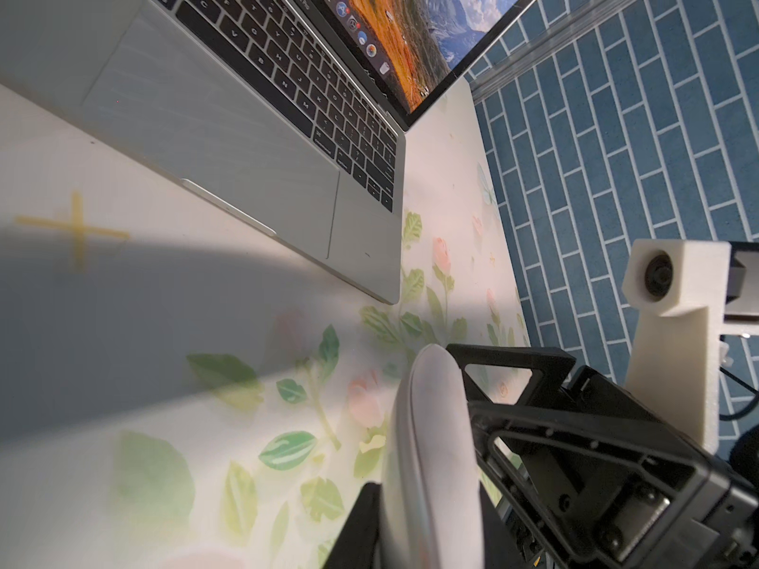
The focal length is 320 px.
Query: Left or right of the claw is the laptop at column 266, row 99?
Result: Left.
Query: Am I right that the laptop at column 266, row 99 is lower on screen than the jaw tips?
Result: No.
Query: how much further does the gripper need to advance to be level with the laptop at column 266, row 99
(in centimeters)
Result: ~20 centimeters.
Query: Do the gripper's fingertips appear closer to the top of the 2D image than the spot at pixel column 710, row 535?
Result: Yes.
